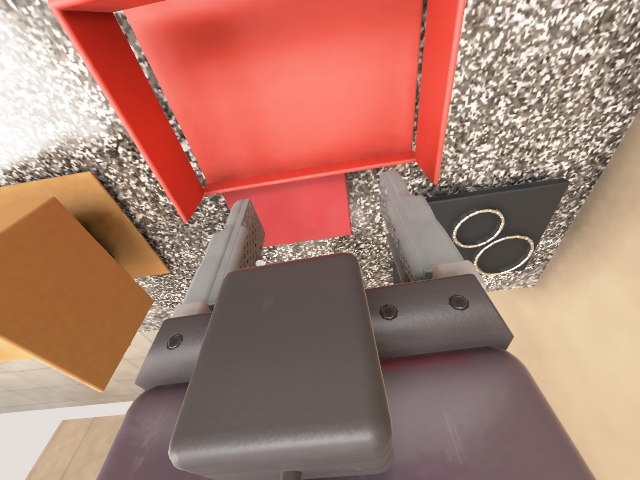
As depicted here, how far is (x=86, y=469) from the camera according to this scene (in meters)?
2.797

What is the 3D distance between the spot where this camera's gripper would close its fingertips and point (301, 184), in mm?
42

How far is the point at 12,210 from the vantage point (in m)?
0.152

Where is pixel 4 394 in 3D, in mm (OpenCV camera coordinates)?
(-3292, 1612, 2678)

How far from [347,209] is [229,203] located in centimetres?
9.3

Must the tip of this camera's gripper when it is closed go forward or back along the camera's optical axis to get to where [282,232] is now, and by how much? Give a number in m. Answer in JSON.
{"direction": "forward", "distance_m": 0.064}

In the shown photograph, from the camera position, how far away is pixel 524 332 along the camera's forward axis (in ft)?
1.064

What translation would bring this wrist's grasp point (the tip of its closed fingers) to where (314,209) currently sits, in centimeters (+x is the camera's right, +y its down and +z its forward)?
(-0.3, -0.3, 4.9)

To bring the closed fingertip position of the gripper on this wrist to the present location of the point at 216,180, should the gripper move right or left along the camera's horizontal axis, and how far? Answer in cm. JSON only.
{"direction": "left", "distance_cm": 7.5}

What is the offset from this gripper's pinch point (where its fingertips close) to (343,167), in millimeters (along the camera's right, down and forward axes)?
(17, -27, 15)

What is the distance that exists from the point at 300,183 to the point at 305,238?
0.053 m

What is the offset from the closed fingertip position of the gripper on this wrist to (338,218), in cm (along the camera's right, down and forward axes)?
(1.7, 0.3, 5.6)

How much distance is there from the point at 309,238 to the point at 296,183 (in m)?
0.054

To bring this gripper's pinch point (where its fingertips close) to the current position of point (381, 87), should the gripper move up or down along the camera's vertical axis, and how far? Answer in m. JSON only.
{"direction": "up", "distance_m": 0.070}

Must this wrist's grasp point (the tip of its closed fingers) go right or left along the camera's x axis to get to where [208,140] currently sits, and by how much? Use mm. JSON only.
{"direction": "left", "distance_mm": 73}

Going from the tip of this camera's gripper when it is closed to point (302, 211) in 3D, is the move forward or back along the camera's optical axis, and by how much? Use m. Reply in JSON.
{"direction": "forward", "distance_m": 0.050}

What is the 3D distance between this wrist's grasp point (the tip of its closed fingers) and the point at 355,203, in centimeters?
6.8

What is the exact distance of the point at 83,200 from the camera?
20.0cm

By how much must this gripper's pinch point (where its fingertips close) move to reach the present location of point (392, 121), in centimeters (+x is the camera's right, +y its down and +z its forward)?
(4.8, -5.5, 0.9)

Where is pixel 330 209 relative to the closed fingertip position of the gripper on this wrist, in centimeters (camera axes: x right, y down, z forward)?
(1.0, -0.3, 5.0)
